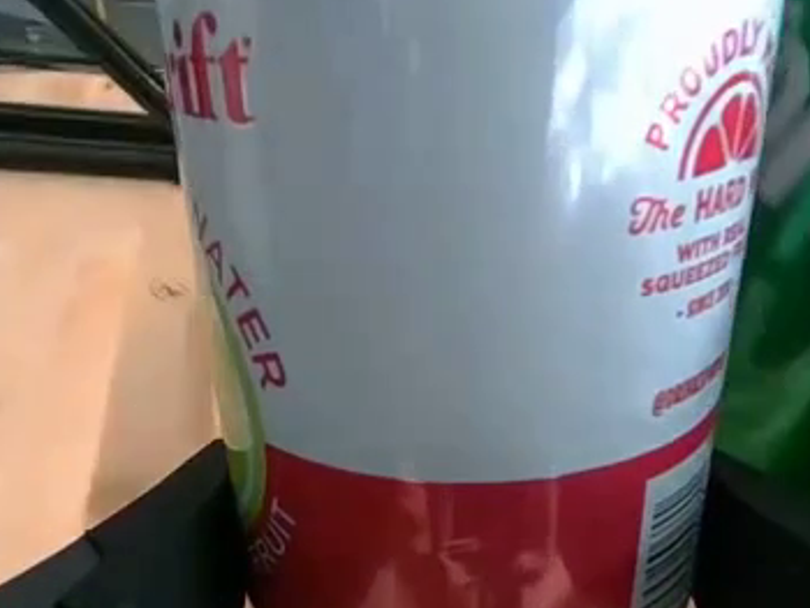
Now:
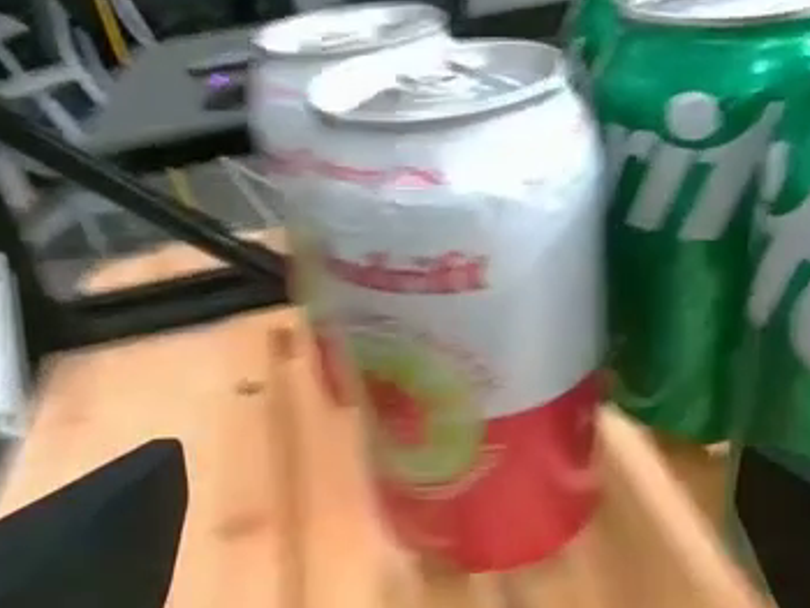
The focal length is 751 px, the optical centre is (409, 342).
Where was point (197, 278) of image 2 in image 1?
[102, 119]
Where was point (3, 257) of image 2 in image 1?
out of view
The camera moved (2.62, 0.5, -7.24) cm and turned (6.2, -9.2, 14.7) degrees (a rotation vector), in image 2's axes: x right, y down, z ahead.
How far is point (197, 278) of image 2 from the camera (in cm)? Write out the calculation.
Same point in image 1: (102, 119)
Lens distortion: small
Corrected for the turn = (102, 119) rotated by (-6.2, 9.2, -14.7) degrees = (206, 277)
Shift in x = 206 - 197 = 9 px, too small to triangulate
Depth ~ 70.8 cm
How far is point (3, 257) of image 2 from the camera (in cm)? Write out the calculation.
Same point in image 1: out of view, so can't triangulate
Depth ~ 62.4 cm
